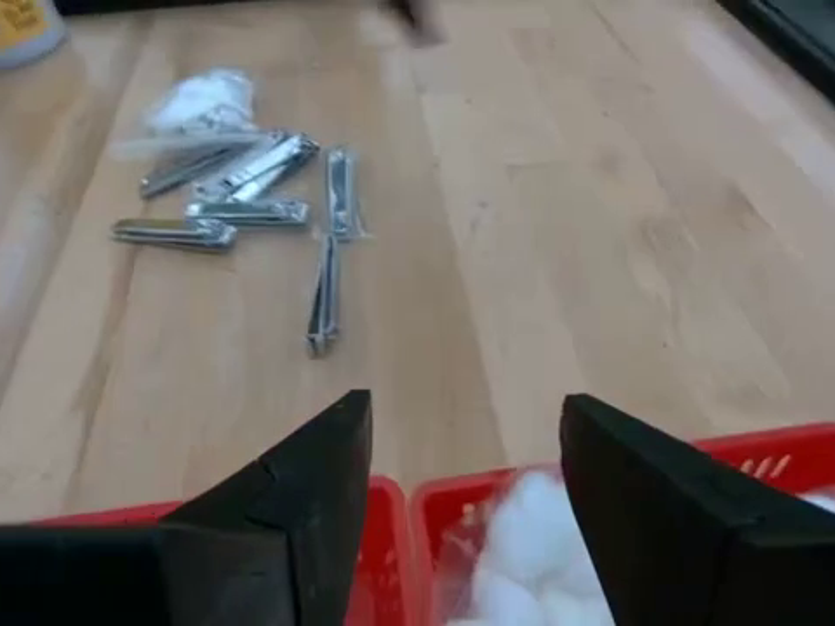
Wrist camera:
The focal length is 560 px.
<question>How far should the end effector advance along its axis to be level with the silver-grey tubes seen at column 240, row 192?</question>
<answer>around 26.9 cm</answer>
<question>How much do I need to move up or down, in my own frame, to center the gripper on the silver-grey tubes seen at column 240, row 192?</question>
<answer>0.3 cm up</answer>
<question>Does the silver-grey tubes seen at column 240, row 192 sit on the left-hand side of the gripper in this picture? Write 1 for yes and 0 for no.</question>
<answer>1</answer>
